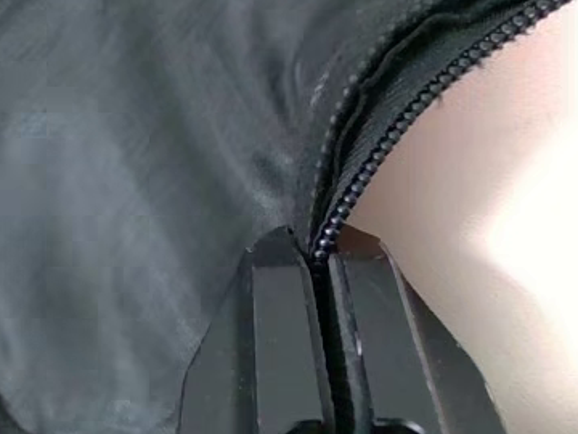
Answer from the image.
Q: Depth reading at the spot at pixel [203, 200]? Roughly is fine.
A: Maybe 105 mm.
Q: is the spot at pixel [366, 325] more distant from the lens than the spot at pixel [296, 124]
A: No.
Q: Give the 3D distance separating the spot at pixel [366, 325] and the spot at pixel [257, 253]. Roughly is fine.
A: Approximately 17 mm.
Q: Would you say the spot at pixel [138, 423] or the spot at pixel [249, 274] is farther from the camera?
A: The more distant is the spot at pixel [138, 423].
